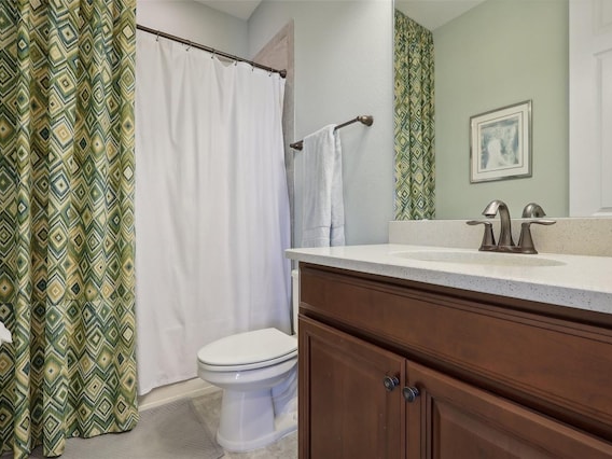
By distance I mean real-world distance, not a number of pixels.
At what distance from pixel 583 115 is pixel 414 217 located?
23.8 inches

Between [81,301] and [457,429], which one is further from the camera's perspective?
[81,301]

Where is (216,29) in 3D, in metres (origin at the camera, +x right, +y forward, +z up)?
(-0.68, 2.39, 1.52)

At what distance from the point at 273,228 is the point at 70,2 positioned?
1426mm

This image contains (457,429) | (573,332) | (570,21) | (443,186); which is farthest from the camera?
(443,186)

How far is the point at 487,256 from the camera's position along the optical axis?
38.2 inches

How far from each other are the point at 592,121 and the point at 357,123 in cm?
87

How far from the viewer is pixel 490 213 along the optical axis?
0.93m

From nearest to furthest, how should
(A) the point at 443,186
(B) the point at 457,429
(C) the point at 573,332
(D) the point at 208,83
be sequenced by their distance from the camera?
(C) the point at 573,332, (B) the point at 457,429, (A) the point at 443,186, (D) the point at 208,83

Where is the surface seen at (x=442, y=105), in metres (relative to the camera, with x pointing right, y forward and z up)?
(0.54, 1.24, 0.49)

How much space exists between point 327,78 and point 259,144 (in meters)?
0.58

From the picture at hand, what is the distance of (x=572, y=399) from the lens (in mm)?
455

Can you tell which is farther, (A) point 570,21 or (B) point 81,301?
(B) point 81,301

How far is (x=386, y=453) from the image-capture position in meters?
0.72

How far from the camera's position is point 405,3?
4.28 feet

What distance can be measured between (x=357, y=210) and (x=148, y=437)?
144 centimetres

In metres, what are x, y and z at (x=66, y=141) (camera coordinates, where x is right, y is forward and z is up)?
(-1.02, 1.34, 0.37)

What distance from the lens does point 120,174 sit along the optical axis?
1508mm

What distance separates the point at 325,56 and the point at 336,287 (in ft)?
4.50

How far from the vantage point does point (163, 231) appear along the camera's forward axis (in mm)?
1728

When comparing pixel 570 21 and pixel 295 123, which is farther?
pixel 295 123

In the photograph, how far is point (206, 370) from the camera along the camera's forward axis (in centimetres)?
131

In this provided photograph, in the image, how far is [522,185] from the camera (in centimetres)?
100
